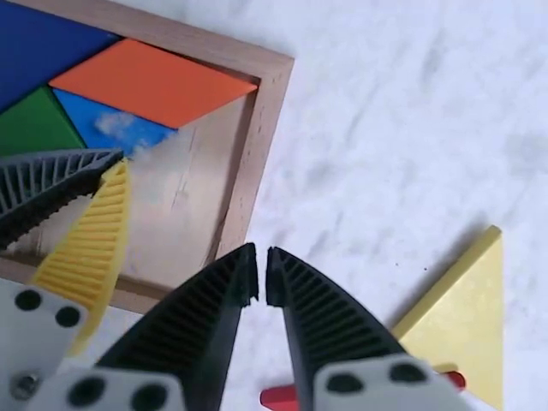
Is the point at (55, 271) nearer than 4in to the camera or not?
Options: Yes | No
No
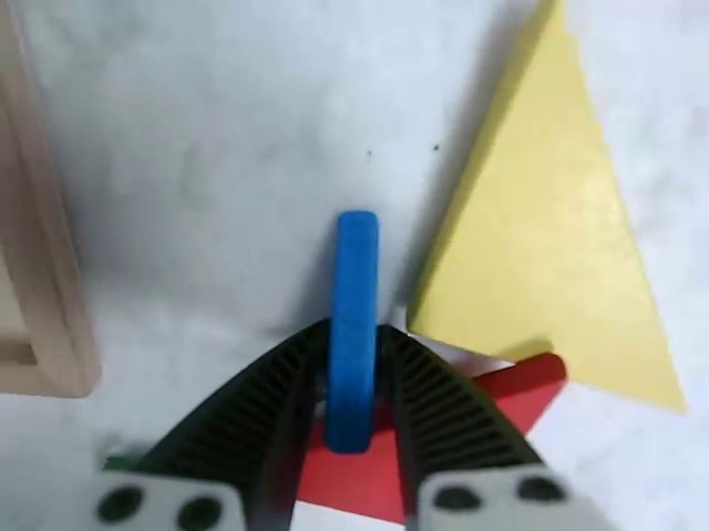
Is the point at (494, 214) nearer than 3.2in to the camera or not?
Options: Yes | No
No
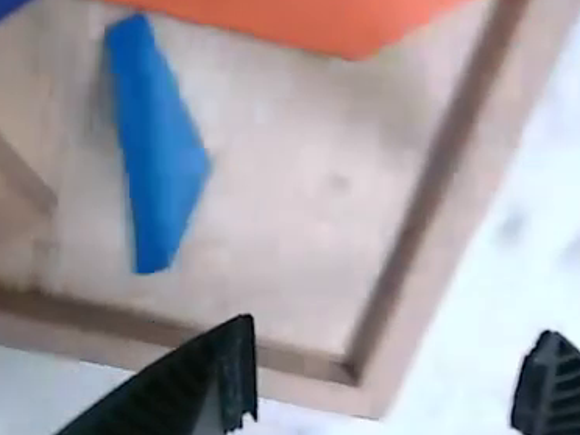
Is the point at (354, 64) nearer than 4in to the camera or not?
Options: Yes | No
No
